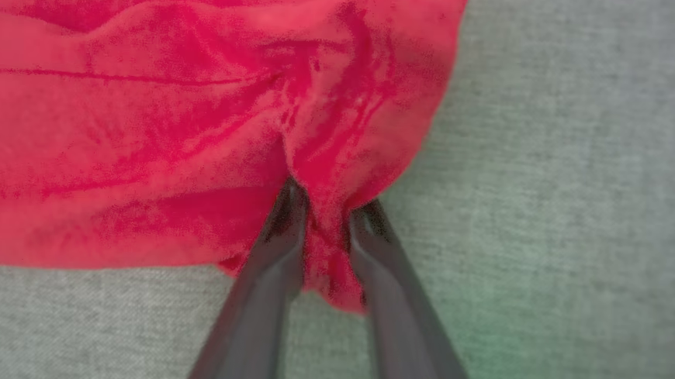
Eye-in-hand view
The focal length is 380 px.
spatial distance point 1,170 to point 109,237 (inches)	1.3
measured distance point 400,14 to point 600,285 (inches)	3.2
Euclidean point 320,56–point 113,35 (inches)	1.9
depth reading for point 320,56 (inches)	3.2
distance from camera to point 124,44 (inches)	3.3
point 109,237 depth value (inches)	3.6
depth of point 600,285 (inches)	3.8
